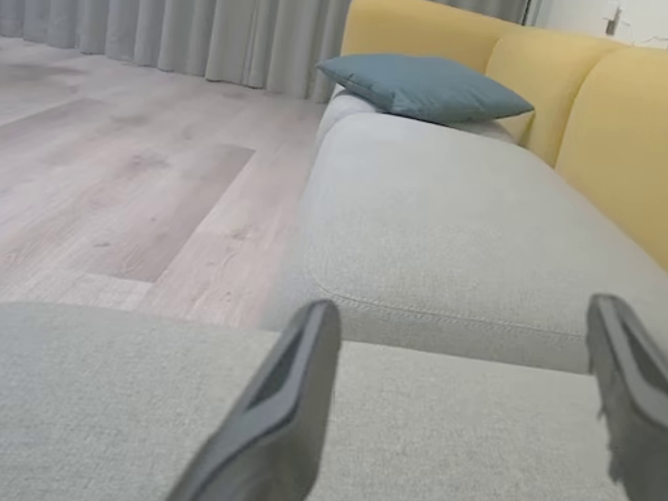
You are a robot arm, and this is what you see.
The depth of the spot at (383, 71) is 180.9 cm.
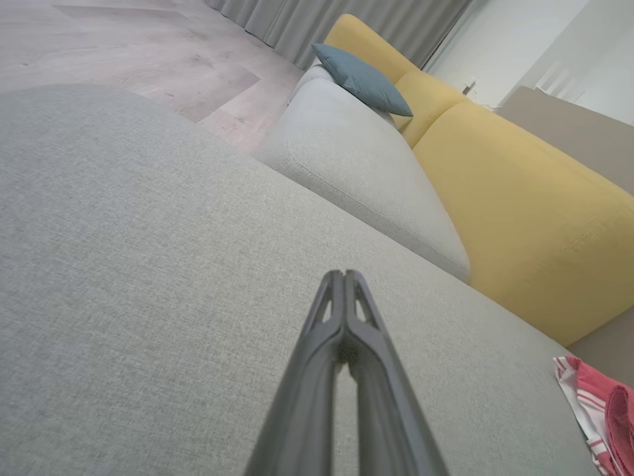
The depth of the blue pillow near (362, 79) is 159.7 cm.
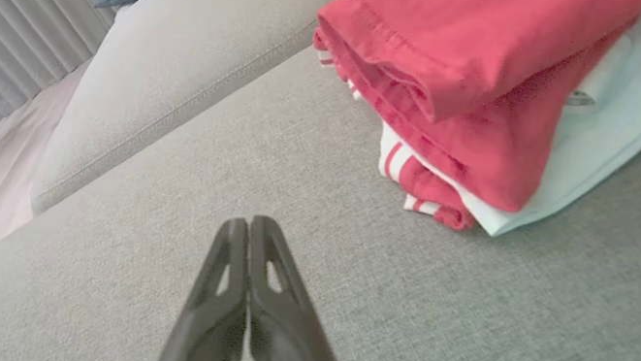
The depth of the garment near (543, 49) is 16.8 cm.
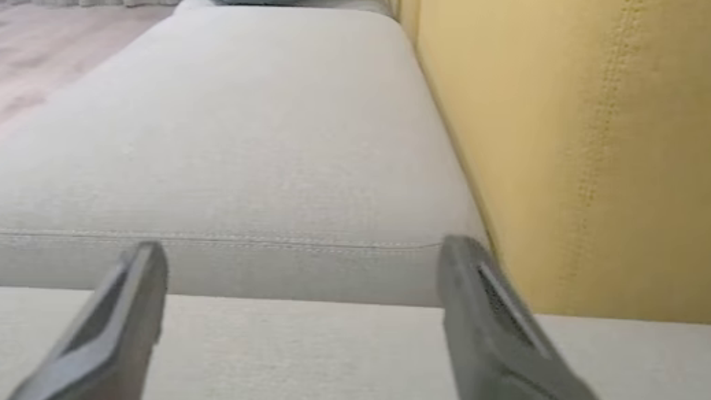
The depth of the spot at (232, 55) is 105.0 cm.
